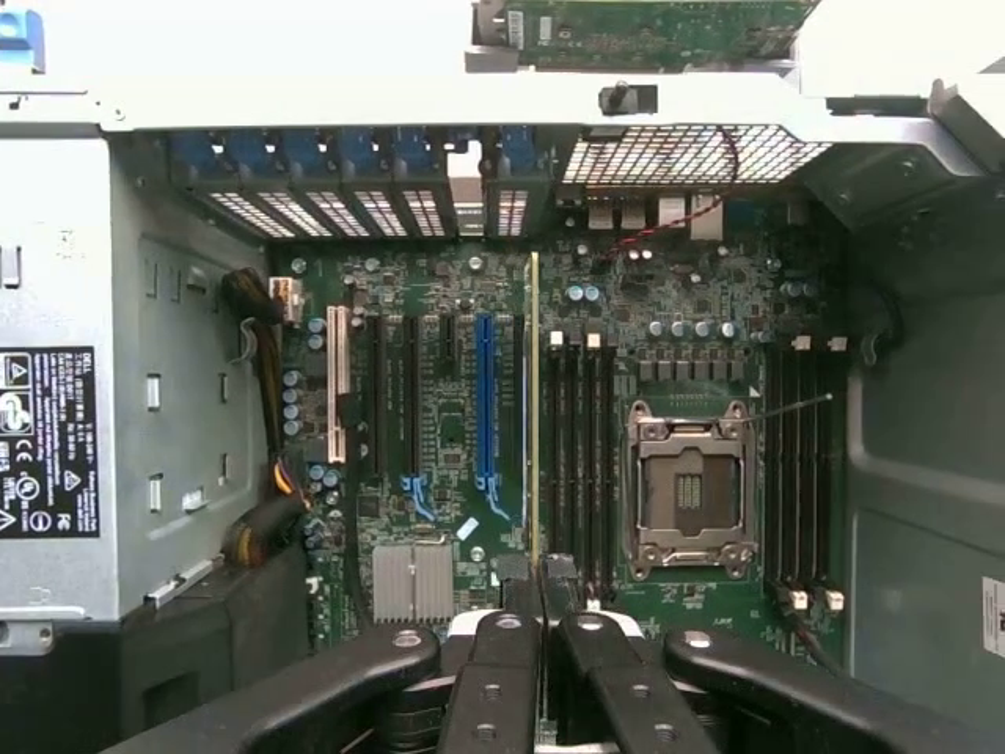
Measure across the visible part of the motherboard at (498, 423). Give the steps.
Actual span ≈ 31.7 cm
Endpoints: (286, 421), (842, 427)
Apparent span = √((842 - 286)² + (427 - 421)²) = 556 px
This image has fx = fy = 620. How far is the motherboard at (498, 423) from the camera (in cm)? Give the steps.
Distance from the camera = focal length × actual span / apparent span = 620 × 31.7 / 556 = 35.3 cm
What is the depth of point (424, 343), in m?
0.351
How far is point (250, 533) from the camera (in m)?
0.282
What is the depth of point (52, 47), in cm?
21.9
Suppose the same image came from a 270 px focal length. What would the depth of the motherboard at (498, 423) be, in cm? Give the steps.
Distance from the camera = focal length × actual span / apparent span = 270 × 31.7 / 556 = 15.4 cm
